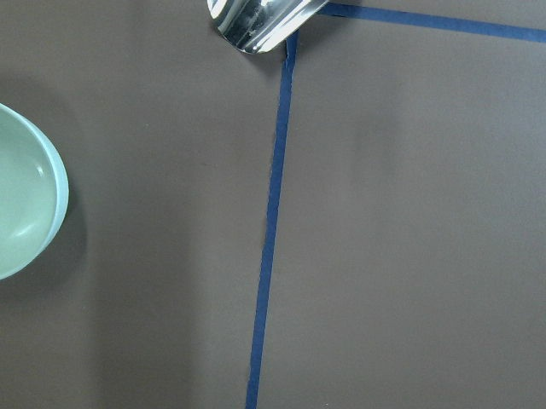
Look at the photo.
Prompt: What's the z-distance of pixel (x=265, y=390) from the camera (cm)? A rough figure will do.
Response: 36cm

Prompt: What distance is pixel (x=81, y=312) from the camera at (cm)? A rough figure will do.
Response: 35cm

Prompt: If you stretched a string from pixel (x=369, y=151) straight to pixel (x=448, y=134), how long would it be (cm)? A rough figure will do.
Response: 7cm

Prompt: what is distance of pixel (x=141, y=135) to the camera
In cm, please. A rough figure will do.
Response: 33cm

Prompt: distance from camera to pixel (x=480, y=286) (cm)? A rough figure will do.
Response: 36cm

